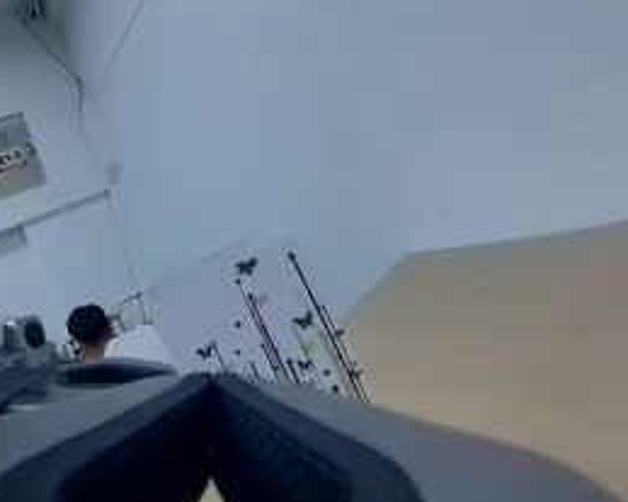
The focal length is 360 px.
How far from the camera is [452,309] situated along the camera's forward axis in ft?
2.374

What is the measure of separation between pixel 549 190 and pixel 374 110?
1.530ft

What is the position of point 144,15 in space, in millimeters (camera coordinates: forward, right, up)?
(1293, -702, 1045)

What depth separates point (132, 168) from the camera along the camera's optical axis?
1.964m

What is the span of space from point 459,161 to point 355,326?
46.5 cm

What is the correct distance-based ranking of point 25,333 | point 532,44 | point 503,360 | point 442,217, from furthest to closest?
point 442,217 > point 532,44 > point 503,360 > point 25,333

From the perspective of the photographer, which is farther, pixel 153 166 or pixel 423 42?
pixel 153 166

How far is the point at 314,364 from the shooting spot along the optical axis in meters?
0.188

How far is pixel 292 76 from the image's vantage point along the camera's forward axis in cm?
105.1

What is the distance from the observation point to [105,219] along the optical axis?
2.224 metres

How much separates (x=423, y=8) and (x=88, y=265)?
7.697 ft

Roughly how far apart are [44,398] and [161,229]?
6.742ft

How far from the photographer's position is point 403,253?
111.6cm

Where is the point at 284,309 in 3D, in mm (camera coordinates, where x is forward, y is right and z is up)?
(189, -14, -30)

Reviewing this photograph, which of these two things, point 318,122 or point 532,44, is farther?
point 318,122

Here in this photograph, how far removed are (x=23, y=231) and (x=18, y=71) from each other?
1.128 meters

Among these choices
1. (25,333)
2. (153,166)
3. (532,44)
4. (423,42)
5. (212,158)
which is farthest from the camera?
(153,166)

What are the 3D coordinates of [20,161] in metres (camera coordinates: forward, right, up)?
(1.793, -1.844, 0.549)

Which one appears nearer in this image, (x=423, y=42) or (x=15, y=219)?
(x=423, y=42)

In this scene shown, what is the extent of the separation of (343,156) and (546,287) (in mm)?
648

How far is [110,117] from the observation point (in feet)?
6.178

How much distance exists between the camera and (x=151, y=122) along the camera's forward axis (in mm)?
1623

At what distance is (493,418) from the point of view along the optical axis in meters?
0.443
